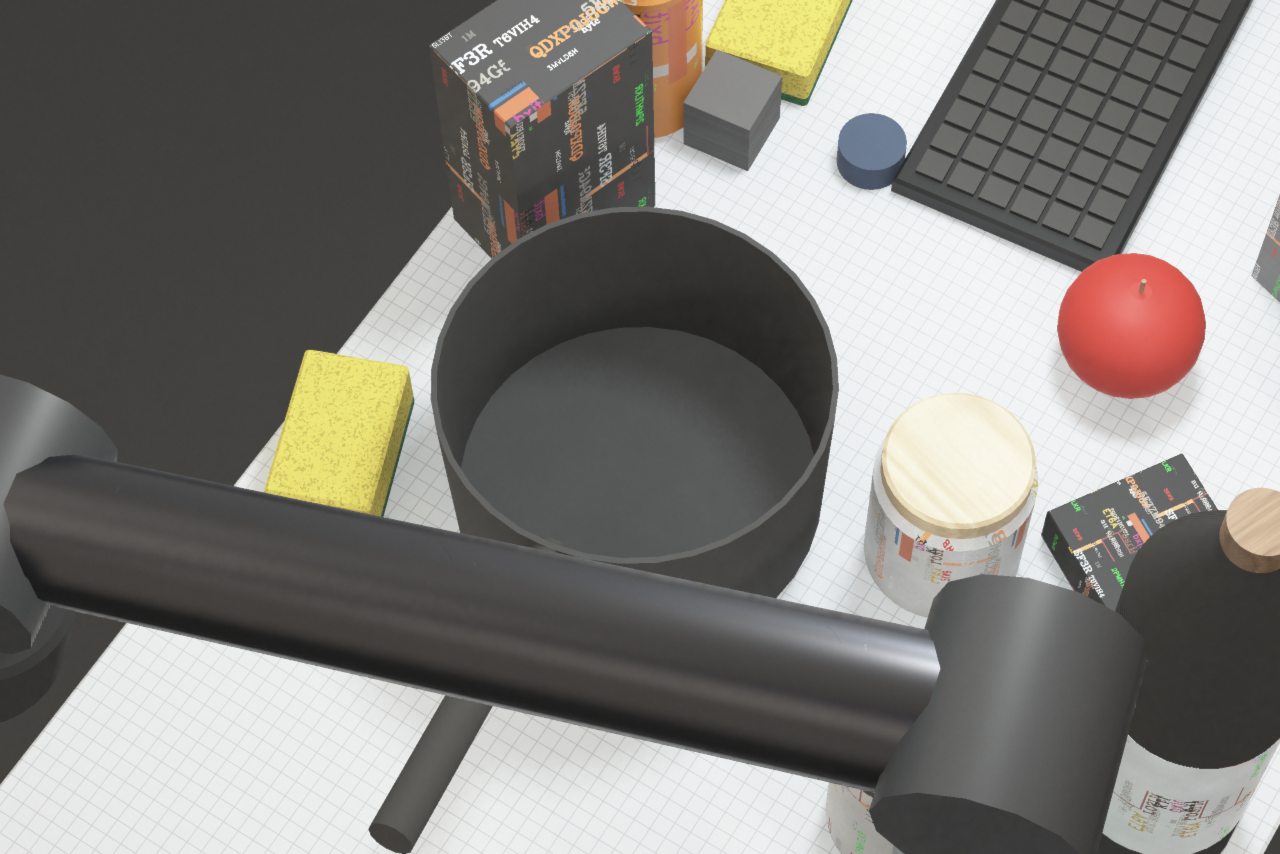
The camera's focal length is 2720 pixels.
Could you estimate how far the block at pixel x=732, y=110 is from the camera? I'd estimate 149 cm.
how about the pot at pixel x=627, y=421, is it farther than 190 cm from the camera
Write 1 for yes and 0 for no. 0
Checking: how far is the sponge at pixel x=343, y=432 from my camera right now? That's 141 cm.
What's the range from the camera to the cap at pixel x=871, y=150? That's 150 cm.
